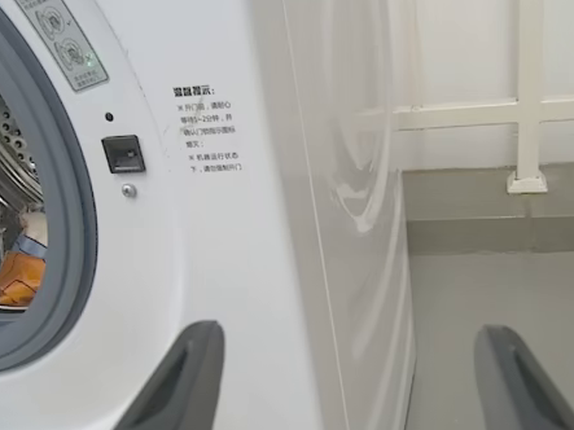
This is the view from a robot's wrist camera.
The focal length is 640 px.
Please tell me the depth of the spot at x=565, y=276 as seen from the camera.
97.6 centimeters from the camera.

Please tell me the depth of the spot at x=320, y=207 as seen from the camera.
39.2 centimeters from the camera.

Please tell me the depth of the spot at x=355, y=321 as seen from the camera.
47.6 centimeters from the camera.

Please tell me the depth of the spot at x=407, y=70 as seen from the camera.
107.0 centimeters from the camera.

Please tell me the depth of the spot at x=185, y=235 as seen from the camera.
35.6 centimeters from the camera.

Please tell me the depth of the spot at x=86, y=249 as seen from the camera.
40.2 centimeters from the camera.

